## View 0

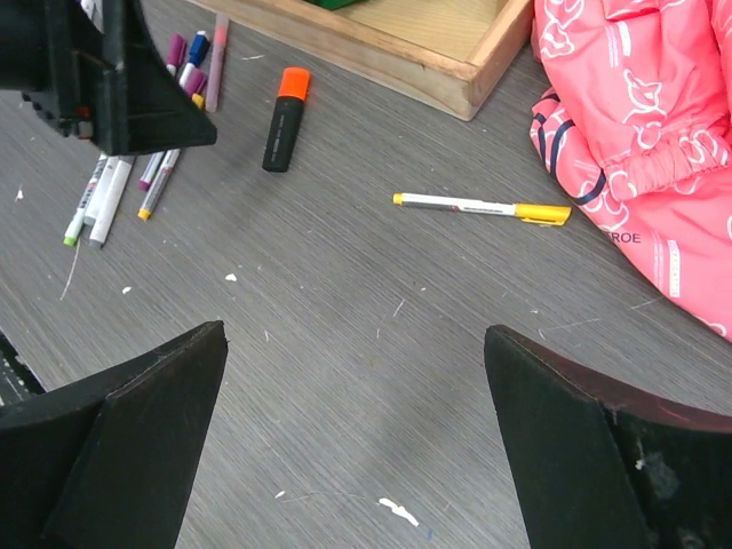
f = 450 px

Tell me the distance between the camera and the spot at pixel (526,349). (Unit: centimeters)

11.6

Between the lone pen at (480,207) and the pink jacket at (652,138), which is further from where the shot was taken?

lone pen

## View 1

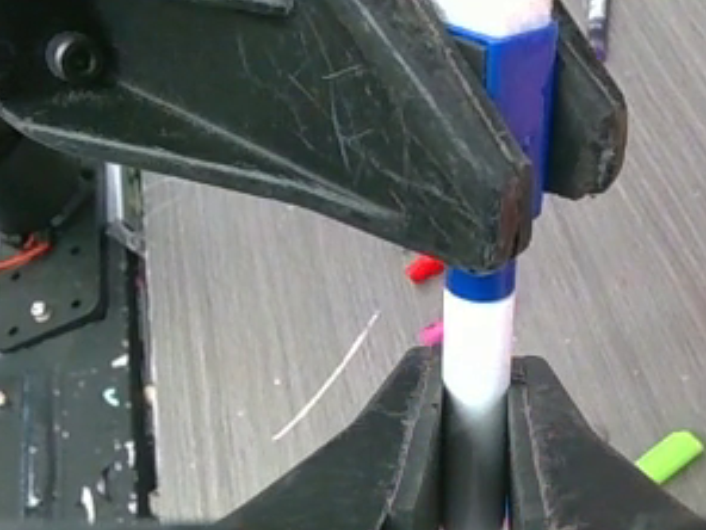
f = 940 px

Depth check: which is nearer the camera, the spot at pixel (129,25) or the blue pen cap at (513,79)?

blue pen cap at (513,79)

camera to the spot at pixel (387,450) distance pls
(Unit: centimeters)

10.1

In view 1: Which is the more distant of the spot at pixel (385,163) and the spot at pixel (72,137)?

spot at pixel (72,137)

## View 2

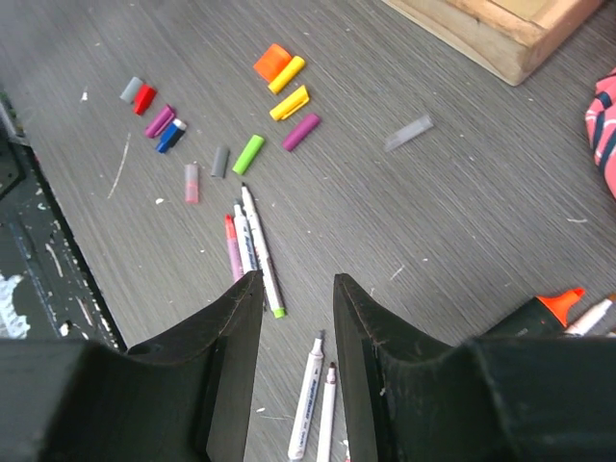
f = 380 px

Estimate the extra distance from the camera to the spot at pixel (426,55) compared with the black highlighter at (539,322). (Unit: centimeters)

7.0

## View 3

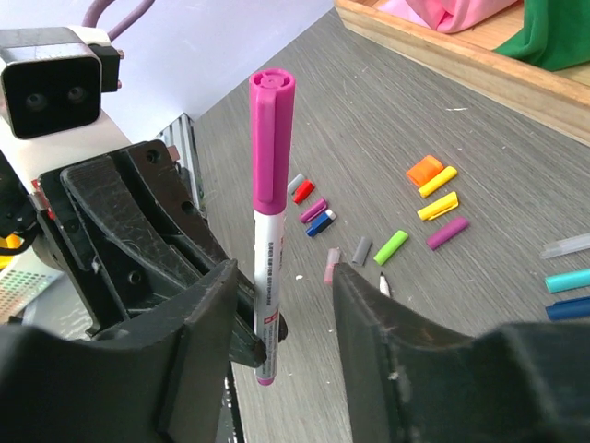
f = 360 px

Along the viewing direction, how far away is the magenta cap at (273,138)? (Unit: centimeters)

10.1

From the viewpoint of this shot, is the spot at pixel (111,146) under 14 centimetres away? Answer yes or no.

no

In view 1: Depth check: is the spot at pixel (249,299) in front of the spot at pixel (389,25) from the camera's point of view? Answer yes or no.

no

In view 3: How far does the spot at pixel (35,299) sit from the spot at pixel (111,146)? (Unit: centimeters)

77.4

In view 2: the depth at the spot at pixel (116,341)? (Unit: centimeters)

39.7

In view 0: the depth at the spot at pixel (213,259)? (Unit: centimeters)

41.1

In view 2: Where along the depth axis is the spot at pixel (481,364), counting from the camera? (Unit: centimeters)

3.4

